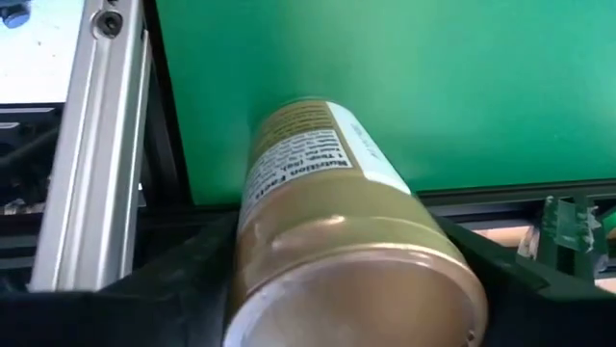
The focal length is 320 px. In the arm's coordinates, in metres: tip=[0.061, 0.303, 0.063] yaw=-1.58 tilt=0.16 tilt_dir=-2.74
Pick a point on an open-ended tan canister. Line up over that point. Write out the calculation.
Open-ended tan canister: at (356, 279)
Where the gripper would land: (337, 228)
Error right in the picture ≈ -0.003 m
Error up in the picture ≈ 0.021 m, after correcting for the viewing angle (in raw pixels, the point is below the landing spot)
Picture right, in the arm's axes = (cos(yaw), sin(yaw)) = (cos(-1.58), sin(-1.58)) = (-0.009, -1.000)
Picture up, in the arm's axes = (-sin(yaw), cos(yaw)) = (1.000, -0.009)
Move = error right × picture right + error up × picture up = -0.003 × (-0.009, -1.000) + 0.021 × (1.000, -0.009) = (0.021, 0.003) m
Goal = tip + move = (0.061, 0.303) + (0.021, 0.003) = (0.082, 0.306) m
Length of the move = √(0.021² + 0.003²) = 0.021 m
Lined up before the move (within 0.02 m)? 0.021 ≥ 0.02, so no
